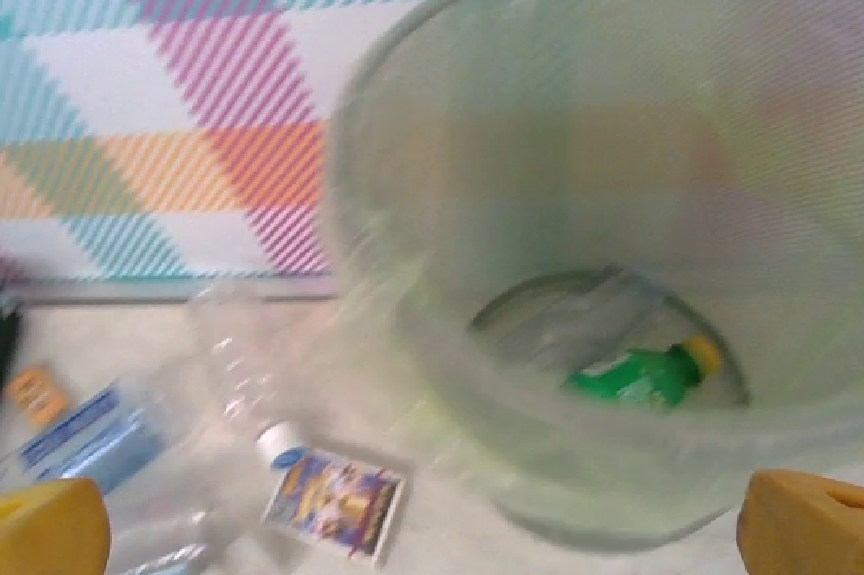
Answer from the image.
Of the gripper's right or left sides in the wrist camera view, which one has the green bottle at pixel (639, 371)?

Right

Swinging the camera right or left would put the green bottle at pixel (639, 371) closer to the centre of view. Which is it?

Right

